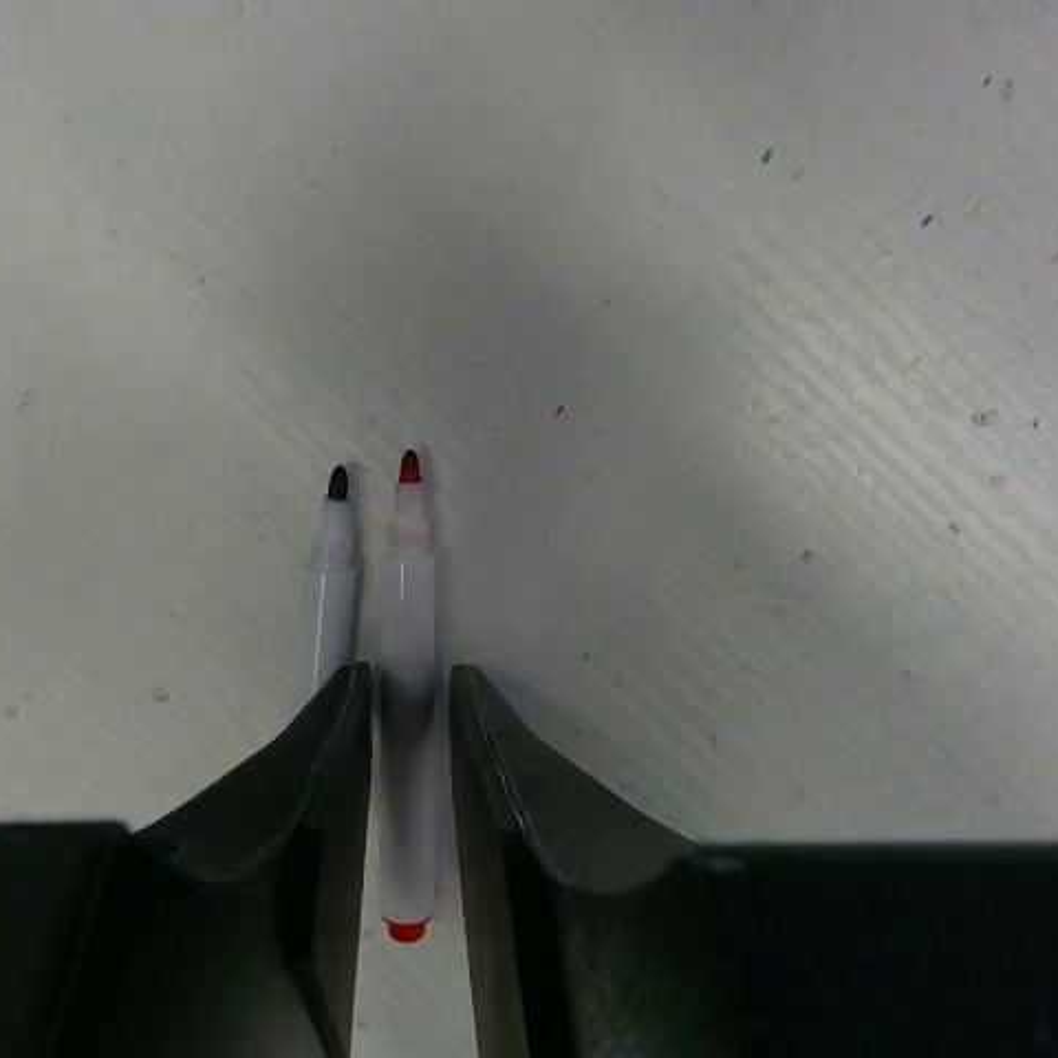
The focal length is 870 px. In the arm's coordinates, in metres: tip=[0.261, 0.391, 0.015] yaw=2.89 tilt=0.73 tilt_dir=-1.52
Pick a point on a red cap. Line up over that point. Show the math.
Red cap: pixel (402, 931)
Where the gripper would land: (411, 644)
Error right in the picture ≈ -0.003 m
Error up in the picture ≈ -0.058 m
Picture right, in the arm's axes = (cos(yaw), sin(yaw)) = (cos(2.89), sin(2.89)) = (-0.969, 0.249)
Picture up, in the arm's axes = (-sin(yaw), cos(yaw)) = (-0.249, -0.969)
Move = error right × picture right + error up × picture up = -0.003 × (-0.969, 0.249) + (-0.058) × (-0.249, -0.969) = (0.017, 0.055) m
New position = tip + move = (0.261, 0.391) + (0.017, 0.055) = (0.278, 0.446) m
Distance to move = √(0.017² + 0.055²) = 0.058 m
Lined up before the move (within 0.02 m)? 0.058 ≥ 0.02, so no
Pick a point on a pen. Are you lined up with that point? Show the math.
Pen: pixel (406, 574)
Where the gripper would land: (411, 644)
Error right in the picture ≈ -0.001 m
Error up in the picture ≈ 0.012 m
Picture right, in the arm's axes = (cos(yaw), sin(yaw)) = (cos(2.89), sin(2.89)) = (-0.969, 0.249)
Picture up, in the arm's axes = (-sin(yaw), cos(yaw)) = (-0.249, -0.969)
Move = error right × picture right + error up × picture up = -0.001 × (-0.969, 0.249) + 0.012 × (-0.249, -0.969) = (-0.002, -0.012) m
New position = tip + move = (0.261, 0.391) + (-0.002, -0.012) = (0.259, 0.379) m
Distance to move = √((-0.002)² + (-0.012)²) = 0.012 m
Lined up (within 0.02 m)? 0.012 < 0.02, so yes
